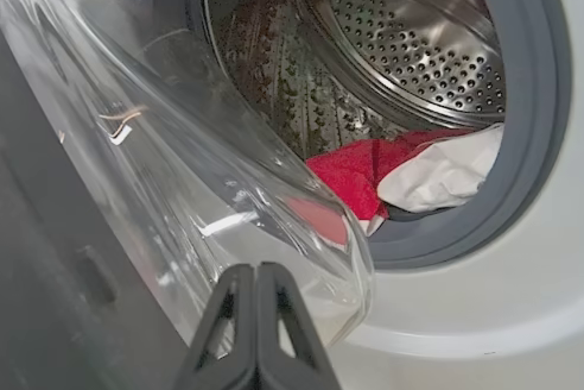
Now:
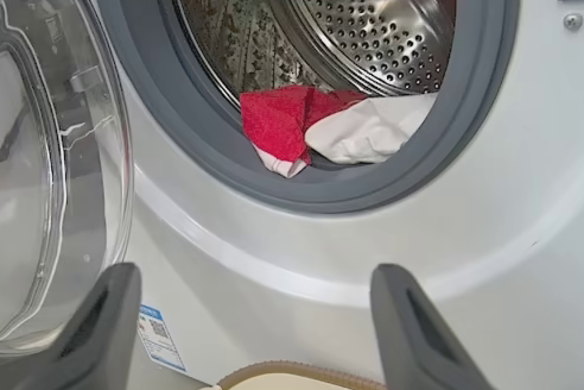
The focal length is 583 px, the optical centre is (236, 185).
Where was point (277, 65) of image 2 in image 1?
[340, 117]
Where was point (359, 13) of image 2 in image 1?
[413, 48]
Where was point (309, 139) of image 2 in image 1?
[382, 194]
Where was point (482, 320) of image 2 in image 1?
out of view
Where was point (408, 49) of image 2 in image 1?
[472, 72]
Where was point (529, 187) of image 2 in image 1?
out of view
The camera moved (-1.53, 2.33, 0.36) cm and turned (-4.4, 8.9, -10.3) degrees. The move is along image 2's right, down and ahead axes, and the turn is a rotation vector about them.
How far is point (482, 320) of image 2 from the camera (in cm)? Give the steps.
Match in image 1: out of view, so can't triangulate
Estimated depth ≈ 39.8 cm
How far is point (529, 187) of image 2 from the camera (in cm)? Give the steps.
Match in image 1: out of view, so can't triangulate
Estimated depth ≈ 34.5 cm
